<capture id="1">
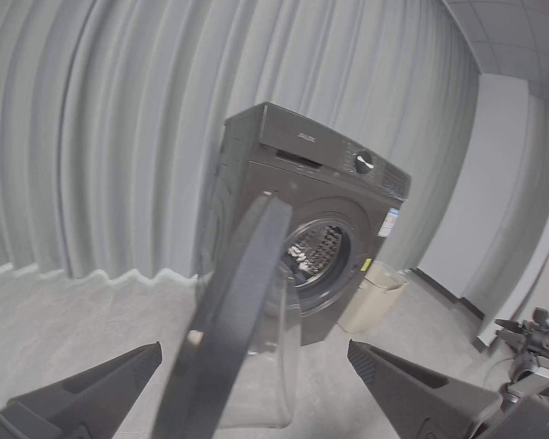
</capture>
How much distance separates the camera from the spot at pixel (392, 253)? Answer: 1887 millimetres
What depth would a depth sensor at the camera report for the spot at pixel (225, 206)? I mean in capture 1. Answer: 519 millimetres
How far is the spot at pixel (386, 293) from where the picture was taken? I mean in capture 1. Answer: 942 millimetres
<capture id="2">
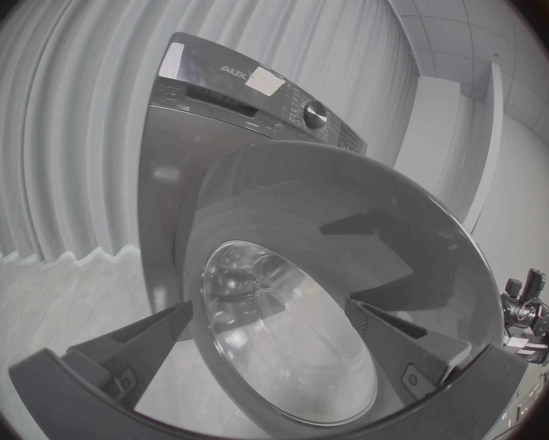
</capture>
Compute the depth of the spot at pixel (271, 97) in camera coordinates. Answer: 242 millimetres
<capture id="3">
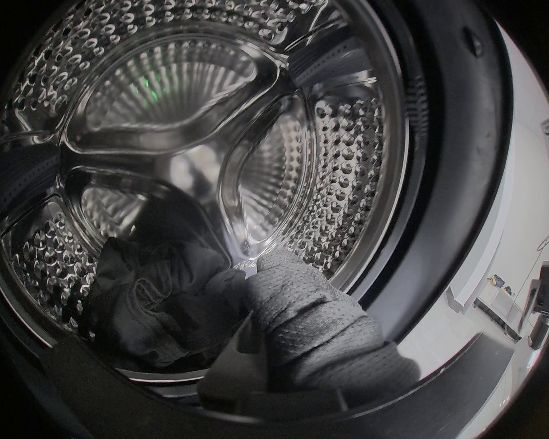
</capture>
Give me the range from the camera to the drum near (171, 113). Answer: 152 millimetres
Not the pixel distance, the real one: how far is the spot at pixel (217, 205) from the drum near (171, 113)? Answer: 155 millimetres
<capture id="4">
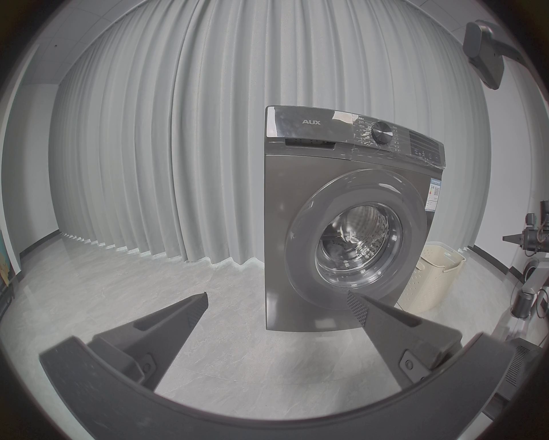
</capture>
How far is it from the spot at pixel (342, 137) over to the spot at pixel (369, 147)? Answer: 75 millimetres
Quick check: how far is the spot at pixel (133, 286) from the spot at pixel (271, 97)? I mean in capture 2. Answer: 886 millimetres
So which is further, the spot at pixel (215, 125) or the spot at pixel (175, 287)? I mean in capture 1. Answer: The spot at pixel (175, 287)
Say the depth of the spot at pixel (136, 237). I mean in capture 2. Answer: 684 millimetres
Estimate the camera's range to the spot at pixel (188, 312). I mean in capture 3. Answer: 141 millimetres
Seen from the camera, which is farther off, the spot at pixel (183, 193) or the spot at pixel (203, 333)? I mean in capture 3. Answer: The spot at pixel (183, 193)
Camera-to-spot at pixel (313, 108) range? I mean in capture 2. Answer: 289 millimetres
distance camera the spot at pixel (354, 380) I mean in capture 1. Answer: 697 millimetres
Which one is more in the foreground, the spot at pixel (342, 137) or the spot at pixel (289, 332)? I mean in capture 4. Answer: The spot at pixel (342, 137)
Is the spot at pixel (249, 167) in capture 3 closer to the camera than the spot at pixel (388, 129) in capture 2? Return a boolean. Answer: True
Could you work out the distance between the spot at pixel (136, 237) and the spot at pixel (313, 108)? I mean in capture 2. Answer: 957 millimetres
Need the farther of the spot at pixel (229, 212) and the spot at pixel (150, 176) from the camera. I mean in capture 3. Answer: The spot at pixel (229, 212)
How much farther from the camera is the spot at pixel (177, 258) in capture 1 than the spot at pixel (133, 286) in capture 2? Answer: 401 millimetres
